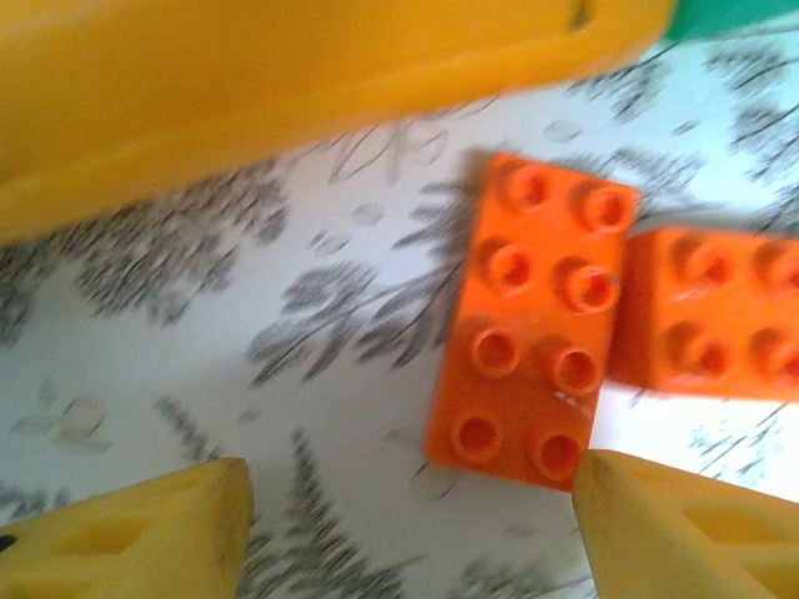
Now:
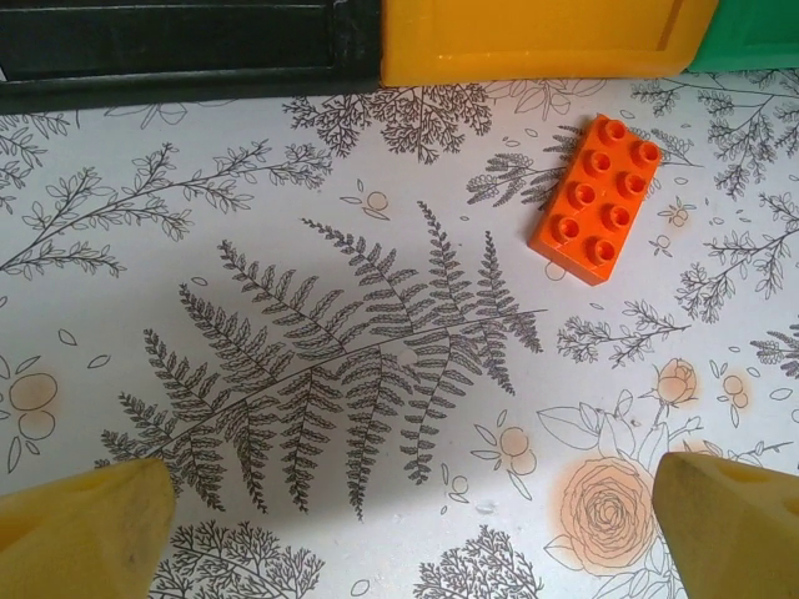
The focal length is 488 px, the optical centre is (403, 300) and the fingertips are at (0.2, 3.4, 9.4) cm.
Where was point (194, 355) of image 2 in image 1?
out of view
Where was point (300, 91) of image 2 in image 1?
out of view
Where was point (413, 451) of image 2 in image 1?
out of view
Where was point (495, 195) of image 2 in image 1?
[302, 359]
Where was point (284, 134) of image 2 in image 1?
out of view
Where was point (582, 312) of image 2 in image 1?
[493, 549]
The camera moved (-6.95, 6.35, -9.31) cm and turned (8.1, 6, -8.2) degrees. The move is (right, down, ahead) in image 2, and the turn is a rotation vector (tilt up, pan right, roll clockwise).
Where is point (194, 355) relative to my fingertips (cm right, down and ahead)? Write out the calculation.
In image 1: out of view, so can't triangulate
Estimated depth ≈ 15.7 cm
Right of the camera = (x - centre x) * depth / focal length = (194 - 403) * 15.7 / 488 = -6.7 cm
Down from the camera = (y - centre y) * depth / focal length = (355 - 300) * 15.7 / 488 = 1.8 cm
From the fingertips = (right, down, depth) - fingertips = (-6.7, 1.8, 15.7) - (0.2, 3.4, 9.4) = (-6.9, -1.6, 6.3) cm
Between the fingers? no
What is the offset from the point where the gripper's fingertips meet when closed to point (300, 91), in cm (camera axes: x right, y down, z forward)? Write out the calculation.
In image 1: out of view, so can't triangulate
Estimated depth ≈ 15.4 cm
Right of the camera = (x - centre x) * depth / focal length = (300 - 403) * 15.4 / 488 = -3.3 cm
Down from the camera = (y - centre y) * depth / focal length = (91 - 300) * 15.4 / 488 = -6.6 cm
From the fingertips = (right, down, depth) - fingertips = (-3.3, -6.6, 15.4) - (0.2, 3.4, 9.4) = (-3.5, -10.0, 6.0) cm
Between the fingers? no
